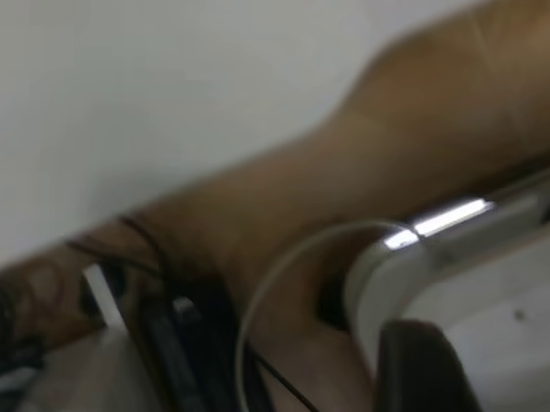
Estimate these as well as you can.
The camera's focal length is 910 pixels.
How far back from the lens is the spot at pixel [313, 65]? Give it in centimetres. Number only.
44.2
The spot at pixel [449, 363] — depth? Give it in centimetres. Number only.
11.1
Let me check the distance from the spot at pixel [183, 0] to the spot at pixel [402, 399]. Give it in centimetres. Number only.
35.8
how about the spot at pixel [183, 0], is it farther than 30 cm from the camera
yes
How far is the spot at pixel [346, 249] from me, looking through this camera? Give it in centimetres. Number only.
129.3
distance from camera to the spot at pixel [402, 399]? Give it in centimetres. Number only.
10.4
